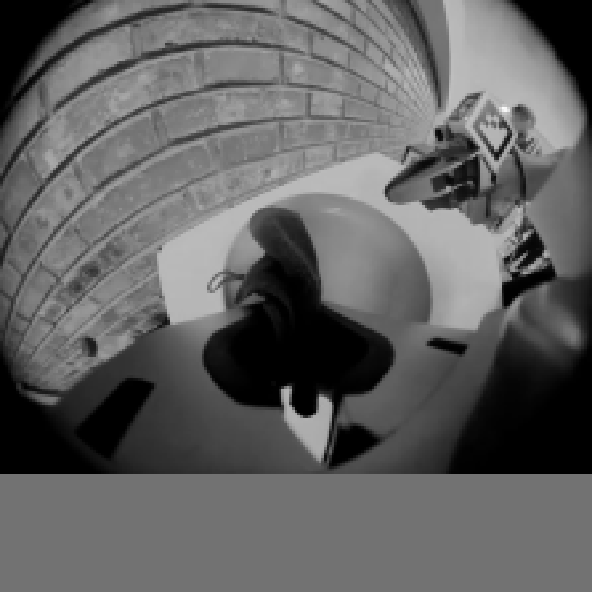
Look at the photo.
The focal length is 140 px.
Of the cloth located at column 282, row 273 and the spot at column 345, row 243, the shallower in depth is the cloth located at column 282, row 273.
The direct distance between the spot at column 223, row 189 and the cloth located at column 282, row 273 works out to 0.20 m.
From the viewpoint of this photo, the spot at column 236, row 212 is 0.24 m away.
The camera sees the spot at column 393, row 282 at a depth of 0.17 m.
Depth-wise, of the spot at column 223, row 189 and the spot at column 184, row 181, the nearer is the spot at column 184, row 181.
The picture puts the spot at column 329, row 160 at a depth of 0.36 m.
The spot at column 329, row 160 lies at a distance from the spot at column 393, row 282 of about 0.34 m.
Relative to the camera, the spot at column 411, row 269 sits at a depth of 0.16 m.
